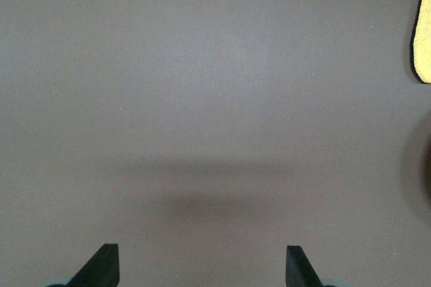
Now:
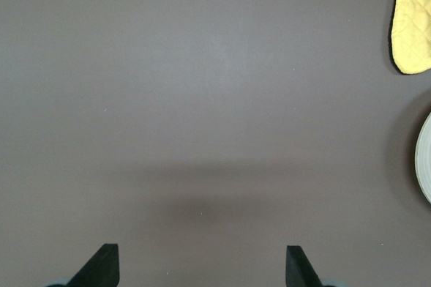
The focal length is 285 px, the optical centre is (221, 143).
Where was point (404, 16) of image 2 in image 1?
[427, 24]
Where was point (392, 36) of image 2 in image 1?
[414, 44]
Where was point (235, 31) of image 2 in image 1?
[255, 34]
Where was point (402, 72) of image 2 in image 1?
[423, 81]
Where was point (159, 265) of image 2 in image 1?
[169, 267]
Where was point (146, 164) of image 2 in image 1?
[161, 165]
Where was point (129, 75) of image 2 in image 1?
[146, 74]
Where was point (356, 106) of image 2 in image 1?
[375, 113]
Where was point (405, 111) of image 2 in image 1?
[423, 120]
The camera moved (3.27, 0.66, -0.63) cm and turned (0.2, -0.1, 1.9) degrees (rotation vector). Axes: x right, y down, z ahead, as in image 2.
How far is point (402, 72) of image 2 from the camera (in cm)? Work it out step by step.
Match in image 1: (423, 81)
Lens distortion: small
Without the rotation = (423, 81) rotated by (-0.2, 0.1, -1.9) degrees = (421, 75)
Parallax in x = 421 - 402 = 19 px
Pixels from centre = 421 - 221 = 200 px
Depth = (focal length * move right - pixels from centre * move ahead) / parallax = (285 * 3.27 - 200 * (-0.63)) / 19 = (931.95 - (-126)) / 19 = 1057.95 / 19 = 55.7 cm
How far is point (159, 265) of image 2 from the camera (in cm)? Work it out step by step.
Match in image 1: (169, 267)
Lens distortion: small
Without the rotation = (169, 267) rotated by (-0.2, 0.1, -1.9) degrees = (174, 270)
Parallax in x = 174 - 159 = 15 px
Pixels from centre = 174 - 221 = -47 px
Depth = (focal length * move right - pixels from centre * move ahead) / parallax = (285 * 3.27 - (-47) * (-0.63)) / 15 = (931.95 - 29.61) / 15 = 902.34 / 15 = 60.2 cm
